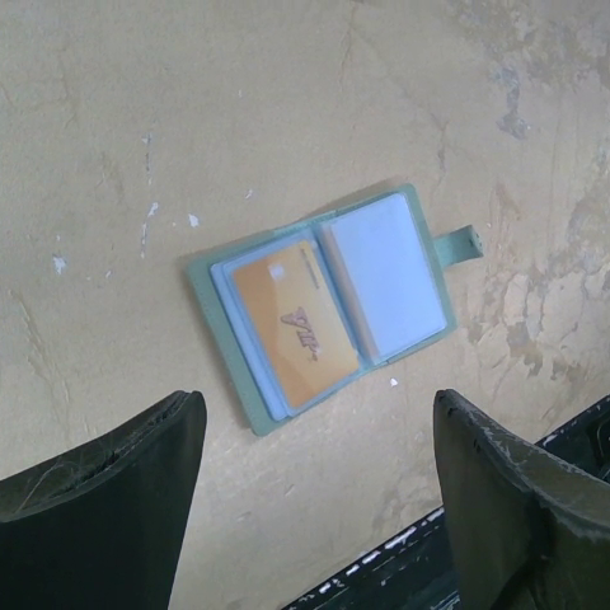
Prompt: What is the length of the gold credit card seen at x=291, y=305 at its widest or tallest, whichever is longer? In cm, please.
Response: 8.5

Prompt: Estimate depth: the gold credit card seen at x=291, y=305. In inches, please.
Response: 12.4

